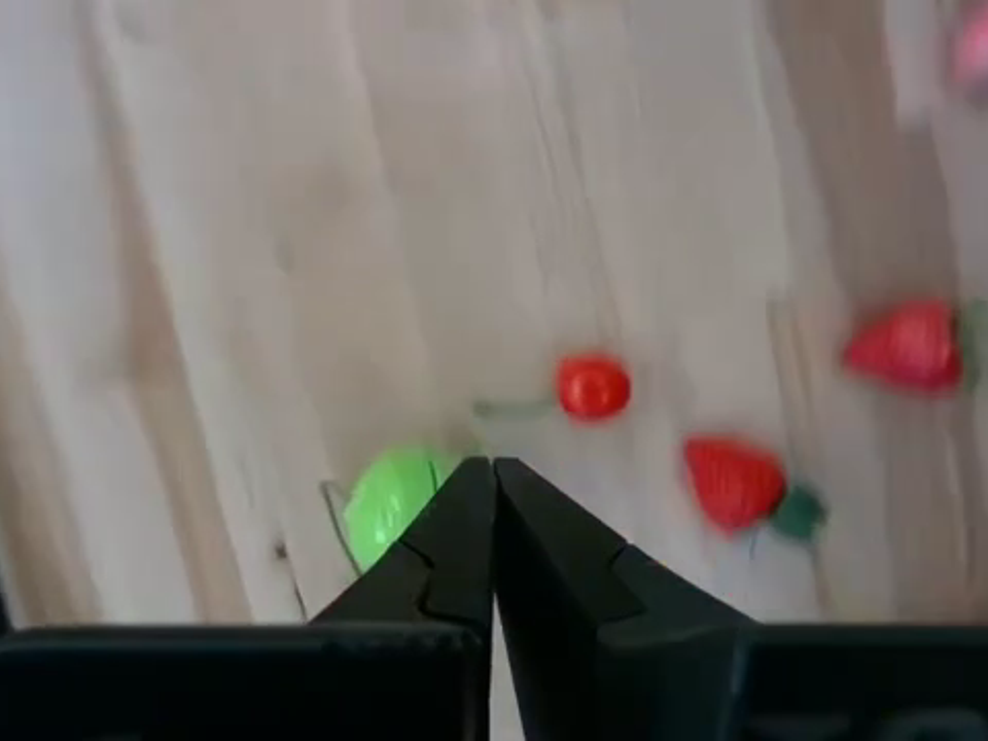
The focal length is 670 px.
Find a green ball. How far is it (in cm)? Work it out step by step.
Position in the image: (406, 474)
Edges: (348, 545), (427, 450)
Size in the image = sqrt((427 - 348)^2 + (545 - 450)^2) = 124 px
Physical size ≈ 4.5 cm
Depth = focal length * physical size / size in the image = 670 * 4.5 / 124 = 24.3 cm
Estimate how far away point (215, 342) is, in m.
0.240
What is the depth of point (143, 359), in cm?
24.1
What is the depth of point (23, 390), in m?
0.244
